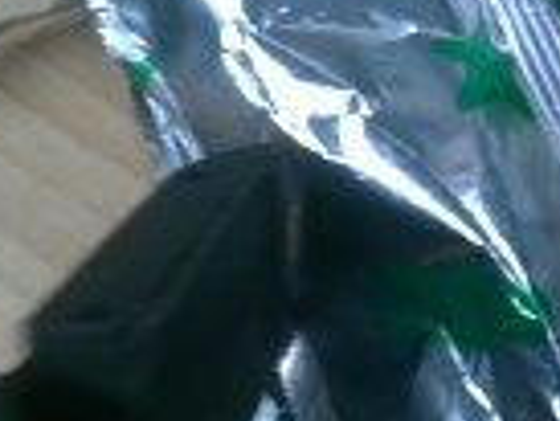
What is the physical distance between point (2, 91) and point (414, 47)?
0.063m

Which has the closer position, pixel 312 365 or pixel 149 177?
pixel 312 365

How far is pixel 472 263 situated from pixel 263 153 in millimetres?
22

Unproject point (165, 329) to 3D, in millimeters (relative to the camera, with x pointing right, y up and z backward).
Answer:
(-7, -8, -67)

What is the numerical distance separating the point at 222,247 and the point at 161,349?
13 millimetres

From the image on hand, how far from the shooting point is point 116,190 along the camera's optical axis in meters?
0.121

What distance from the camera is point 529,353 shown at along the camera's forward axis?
0.266 feet

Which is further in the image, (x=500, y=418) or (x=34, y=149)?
(x=34, y=149)

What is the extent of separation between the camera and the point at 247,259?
0.266ft

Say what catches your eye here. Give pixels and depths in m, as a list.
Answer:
- crumpled silver foil wrapper (545, 14): 0.085 m

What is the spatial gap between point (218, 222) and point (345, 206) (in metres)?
0.015

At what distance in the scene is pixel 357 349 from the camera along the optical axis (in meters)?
0.087

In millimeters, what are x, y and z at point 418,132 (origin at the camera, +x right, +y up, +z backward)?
(14, 8, -86)

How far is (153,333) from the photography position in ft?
0.216

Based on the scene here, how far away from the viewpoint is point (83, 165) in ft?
0.402

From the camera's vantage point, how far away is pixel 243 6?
0.297 feet

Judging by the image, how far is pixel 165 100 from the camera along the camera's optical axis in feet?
0.308
